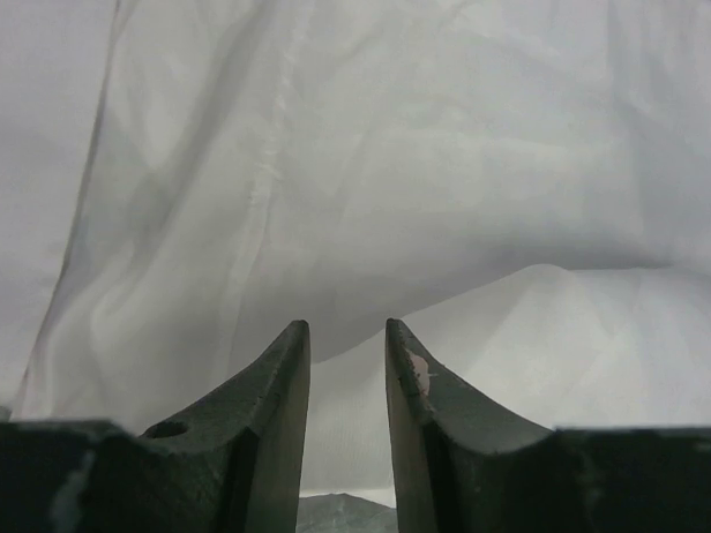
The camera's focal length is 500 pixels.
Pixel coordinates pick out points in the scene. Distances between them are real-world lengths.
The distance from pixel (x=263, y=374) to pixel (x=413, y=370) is 3 centimeters.
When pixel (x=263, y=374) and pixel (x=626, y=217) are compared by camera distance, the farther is pixel (x=626, y=217).
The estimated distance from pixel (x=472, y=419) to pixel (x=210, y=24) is 21 centimeters.
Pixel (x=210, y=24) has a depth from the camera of 22 centimeters.
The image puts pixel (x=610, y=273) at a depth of 30 centimeters.
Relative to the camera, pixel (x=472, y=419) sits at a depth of 8 centimeters.
